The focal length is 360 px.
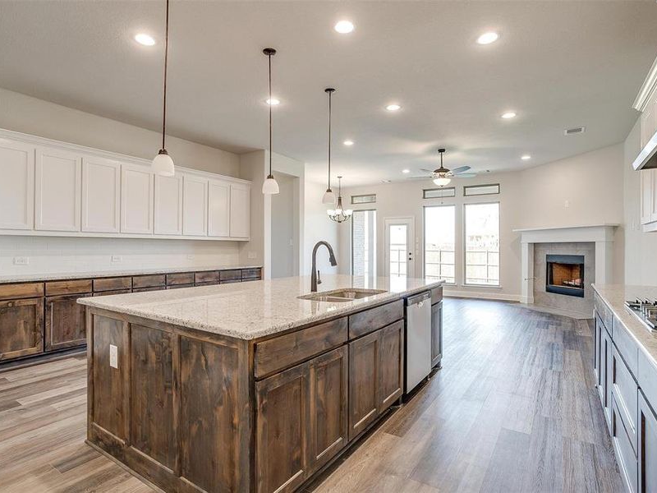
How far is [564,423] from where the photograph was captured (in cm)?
260

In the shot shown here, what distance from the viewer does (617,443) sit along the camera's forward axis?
205 cm

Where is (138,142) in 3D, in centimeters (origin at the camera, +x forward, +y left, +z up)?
(525, 275, 150)

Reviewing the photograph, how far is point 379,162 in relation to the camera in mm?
7384

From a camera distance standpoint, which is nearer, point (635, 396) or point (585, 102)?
point (635, 396)

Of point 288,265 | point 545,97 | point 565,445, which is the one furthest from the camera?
point 288,265

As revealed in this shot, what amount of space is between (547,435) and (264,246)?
193 inches

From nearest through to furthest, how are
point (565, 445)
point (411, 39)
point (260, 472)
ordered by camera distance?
point (260, 472) → point (565, 445) → point (411, 39)

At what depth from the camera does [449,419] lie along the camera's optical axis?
2.67m

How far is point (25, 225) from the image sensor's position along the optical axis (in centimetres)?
390

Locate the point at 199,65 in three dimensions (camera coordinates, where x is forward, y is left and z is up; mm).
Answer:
(3426, 1213, 1711)

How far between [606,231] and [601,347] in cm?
440

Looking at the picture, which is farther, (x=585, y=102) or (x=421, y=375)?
(x=585, y=102)

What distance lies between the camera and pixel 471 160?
23.9ft

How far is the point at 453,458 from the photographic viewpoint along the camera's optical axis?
2177mm

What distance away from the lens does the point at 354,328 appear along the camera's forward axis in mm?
2215

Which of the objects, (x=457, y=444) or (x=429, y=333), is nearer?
(x=457, y=444)

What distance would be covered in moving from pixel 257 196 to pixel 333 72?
3361mm

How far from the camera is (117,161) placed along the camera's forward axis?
4704 mm

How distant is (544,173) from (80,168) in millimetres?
8218

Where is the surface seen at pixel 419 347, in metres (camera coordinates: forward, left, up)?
(3.13, -0.78, -0.87)

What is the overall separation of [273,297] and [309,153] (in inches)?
185

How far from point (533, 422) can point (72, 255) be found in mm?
5216
